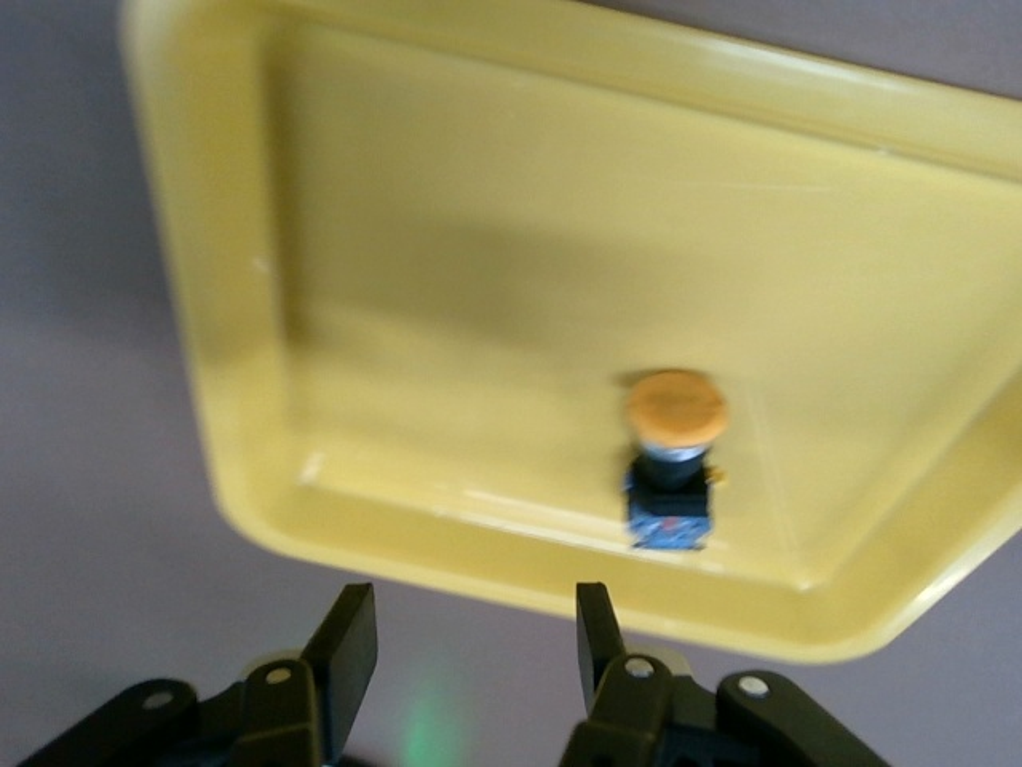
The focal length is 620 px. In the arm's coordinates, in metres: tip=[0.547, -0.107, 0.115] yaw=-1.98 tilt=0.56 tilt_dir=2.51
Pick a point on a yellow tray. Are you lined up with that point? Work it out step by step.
Yellow tray: at (449, 216)
Where the gripper would land: (524, 359)
Gap right in the image ≈ -0.027 m
Gap up in the image ≈ 0.060 m
Image right, in the arm's axes = (cos(yaw), sin(yaw)) = (cos(-1.98), sin(-1.98)) = (-0.398, -0.917)
Image up, in the arm's axes = (-sin(yaw), cos(yaw)) = (0.917, -0.398)
Move = gap right × image right + gap up × image up = -0.027 × (-0.398, -0.917) + 0.060 × (0.917, -0.398) = (0.066, 0.001) m
New position = tip + move = (0.547, -0.107) + (0.066, 0.001) = (0.613, -0.106) m
Length of the move = √(0.066² + 0.001²) = 0.066 m
Lined up (within 0.02 m)? 0.066 ≥ 0.02, so no
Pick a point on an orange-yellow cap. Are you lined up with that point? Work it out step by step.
Orange-yellow cap: at (676, 408)
Where the gripper would land: (524, 359)
Gap right in the image ≈ 0.060 m
Gap up in the image ≈ -0.003 m
Image right, in the arm's axes = (cos(yaw), sin(yaw)) = (cos(-1.98), sin(-1.98)) = (-0.398, -0.917)
Image up, in the arm's axes = (-sin(yaw), cos(yaw)) = (0.917, -0.398)
Move = gap right × image right + gap up × image up = 0.060 × (-0.398, -0.917) + (-0.003) × (0.917, -0.398) = (-0.027, -0.054) m
New position = tip + move = (0.547, -0.107) + (-0.027, -0.054) = (0.520, -0.161) m
Length of the move = √((-0.027)² + (-0.054)²) = 0.060 m
Lined up (within 0.02 m)? 0.060 ≥ 0.02, so no
